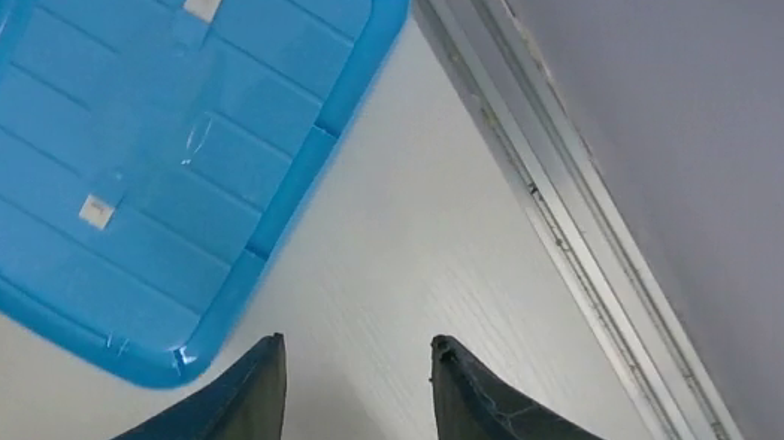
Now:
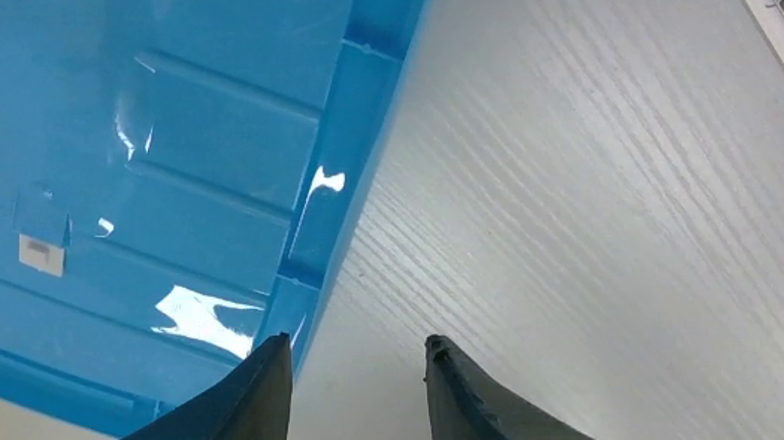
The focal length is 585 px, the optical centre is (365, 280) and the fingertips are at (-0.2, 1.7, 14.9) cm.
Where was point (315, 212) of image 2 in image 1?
[275, 214]
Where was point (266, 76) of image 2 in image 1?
[271, 134]
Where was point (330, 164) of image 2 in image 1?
[291, 186]
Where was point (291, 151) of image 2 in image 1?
[273, 175]
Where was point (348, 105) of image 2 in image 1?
[307, 156]
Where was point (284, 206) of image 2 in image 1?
[260, 206]
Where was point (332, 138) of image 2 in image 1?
[295, 172]
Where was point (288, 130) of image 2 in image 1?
[274, 163]
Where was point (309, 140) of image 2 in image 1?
[284, 171]
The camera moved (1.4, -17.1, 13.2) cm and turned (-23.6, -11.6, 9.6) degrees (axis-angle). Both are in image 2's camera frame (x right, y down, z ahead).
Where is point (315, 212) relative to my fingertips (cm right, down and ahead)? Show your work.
Match in image 1: (275, 214)
Lens distortion: small
With the camera's turn undone = (275, 214) rotated by (23.6, 11.6, -9.6) degrees = (358, -46)
Disparity in y = -46 - 212 = -258 px
Pixels from centre = -46 - 280 = -326 px
Depth = (focal length · move down - pixels from centre · move ahead) / disparity = (585 · (-17.1) - (-326) · 13.2) / (-258) = (-10003.5 - (-4303.2)) / (-258) = -5700.3 / (-258) = 22.1 cm
Right of the camera = (x - centre x) · depth / focal length = (315 - 365) · 22.1 / 585 = -1.9 cm
Down from the camera = (y - centre y) · depth / focal length = (212 - 280) · 22.1 / 585 = -2.6 cm
From the fingertips = (right, down, depth) - fingertips = (-1.9, -2.6, 22.1) - (-0.2, 1.7, 14.9) = (-1.7, -4.3, 7.2) cm
Between the fingers? no
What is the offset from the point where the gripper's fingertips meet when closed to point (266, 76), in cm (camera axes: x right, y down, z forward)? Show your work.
Match in image 1: (271, 134)
Lens distortion: small
With the camera's turn undone = (271, 134) rotated by (23.6, 11.6, -9.6) degrees = (334, -151)
Disparity in y = -151 - 76 = -227 px
Pixels from centre = -151 - 280 = -431 px
Depth = (focal length · move down - pixels from centre · move ahead) / disparity = (585 · (-17.1) - (-431) · 13.2) / (-227) = (-10003.5 - (-5689.2)) / (-227) = -4314.3 / (-227) = 19.0 cm
Right of the camera = (x - centre x) · depth / focal length = (266 - 365) · 19.0 / 585 = -3.2 cm
Down from the camera = (y - centre y) · depth / focal length = (76 - 280) · 19.0 / 585 = -6.6 cm
From the fingertips = (right, down, depth) - fingertips = (-3.2, -6.6, 19.0) - (-0.2, 1.7, 14.9) = (-3.0, -8.3, 4.1) cm
Between the fingers? no
